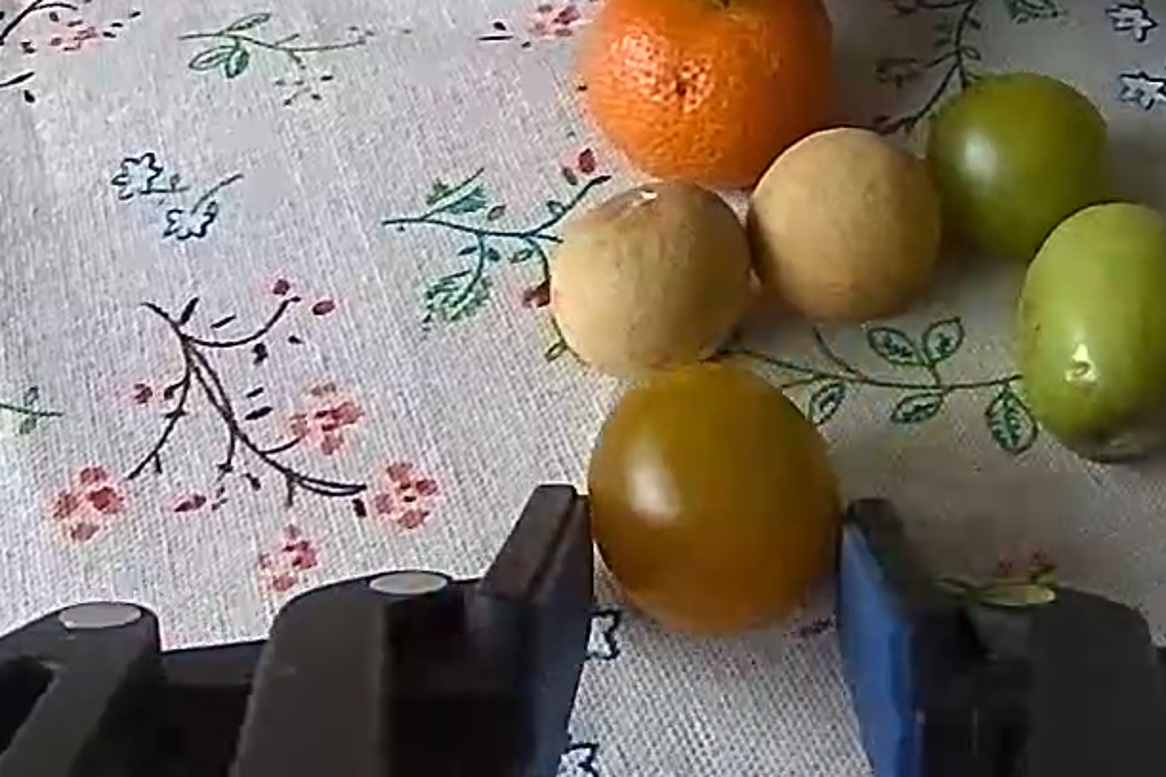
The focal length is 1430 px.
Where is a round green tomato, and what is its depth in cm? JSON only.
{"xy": [1020, 165], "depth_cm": 19.1}
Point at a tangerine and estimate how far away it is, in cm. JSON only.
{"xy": [701, 63], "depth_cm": 20.1}
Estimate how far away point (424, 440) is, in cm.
18.5
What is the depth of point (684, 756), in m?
0.154
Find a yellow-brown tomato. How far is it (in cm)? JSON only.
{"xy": [712, 493], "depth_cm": 14.7}
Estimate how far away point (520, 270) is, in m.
0.207
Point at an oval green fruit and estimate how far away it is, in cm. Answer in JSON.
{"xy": [1109, 323], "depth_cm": 16.7}
